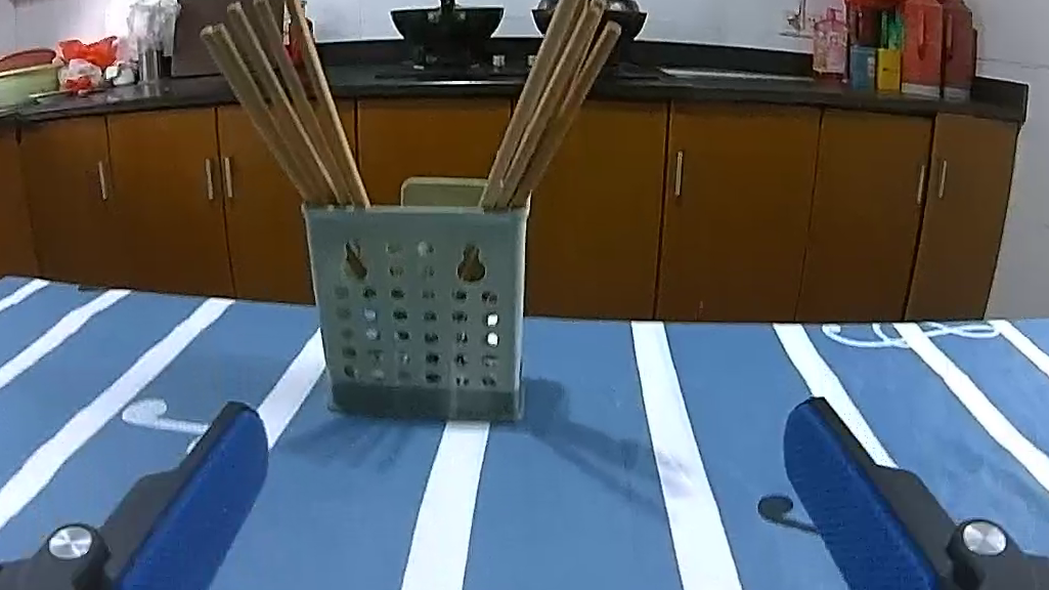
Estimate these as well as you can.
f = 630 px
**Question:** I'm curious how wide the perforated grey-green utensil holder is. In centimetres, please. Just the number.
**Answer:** 12.7

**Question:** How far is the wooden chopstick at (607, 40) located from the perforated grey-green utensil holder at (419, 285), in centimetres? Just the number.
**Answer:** 17.6

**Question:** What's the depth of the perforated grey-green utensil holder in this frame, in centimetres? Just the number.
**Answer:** 36.5

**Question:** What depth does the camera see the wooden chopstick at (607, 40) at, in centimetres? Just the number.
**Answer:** 28.6

